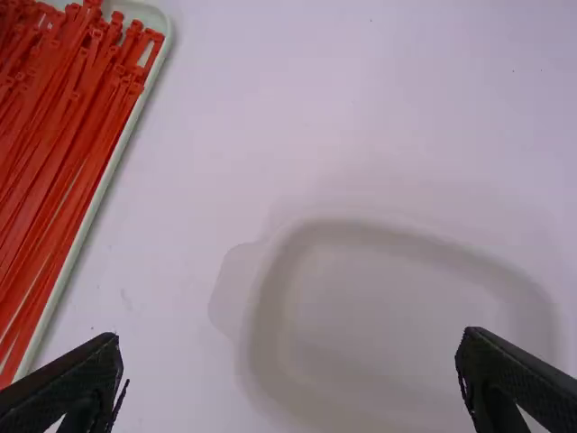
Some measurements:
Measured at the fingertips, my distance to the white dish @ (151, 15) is 35.1cm.
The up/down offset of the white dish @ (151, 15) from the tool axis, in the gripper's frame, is 10.2cm up.
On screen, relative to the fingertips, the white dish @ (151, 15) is higher.
